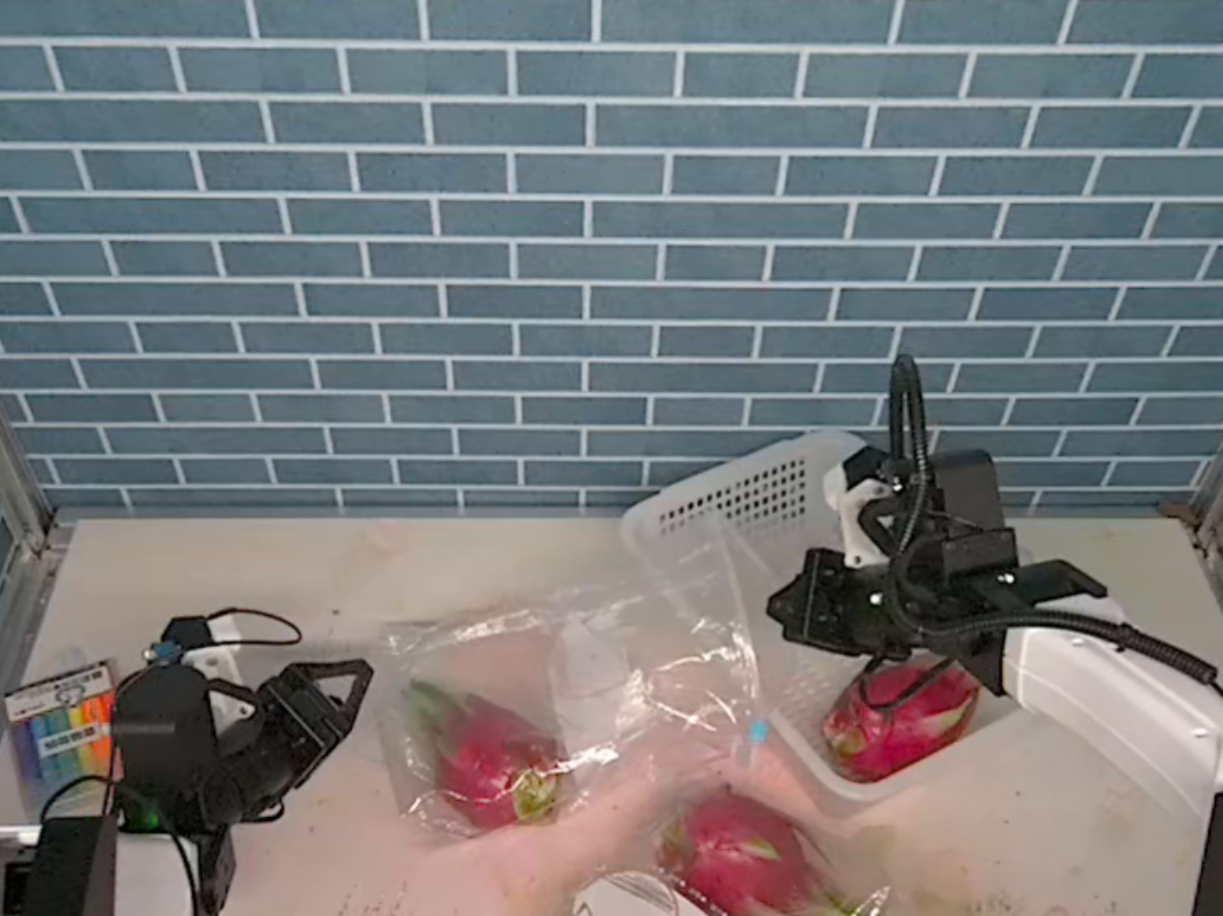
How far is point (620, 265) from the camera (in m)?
1.045
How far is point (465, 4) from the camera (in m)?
0.887
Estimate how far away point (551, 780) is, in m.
0.949
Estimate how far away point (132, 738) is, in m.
0.755
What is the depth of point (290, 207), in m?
1.011
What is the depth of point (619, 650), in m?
1.030
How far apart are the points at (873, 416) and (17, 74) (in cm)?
77.4
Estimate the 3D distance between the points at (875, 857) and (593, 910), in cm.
25.6
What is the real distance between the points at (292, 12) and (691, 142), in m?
0.309
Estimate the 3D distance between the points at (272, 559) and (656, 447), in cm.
39.2
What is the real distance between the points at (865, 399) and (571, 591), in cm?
35.8
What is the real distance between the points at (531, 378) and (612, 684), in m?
0.312
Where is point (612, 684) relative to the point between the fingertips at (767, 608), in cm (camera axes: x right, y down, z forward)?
-11.8, 6.1, 5.7
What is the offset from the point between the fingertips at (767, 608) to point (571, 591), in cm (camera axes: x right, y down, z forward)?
-15.1, -1.5, 6.1
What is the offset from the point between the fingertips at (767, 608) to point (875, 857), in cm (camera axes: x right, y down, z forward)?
9.4, 20.1, 4.7
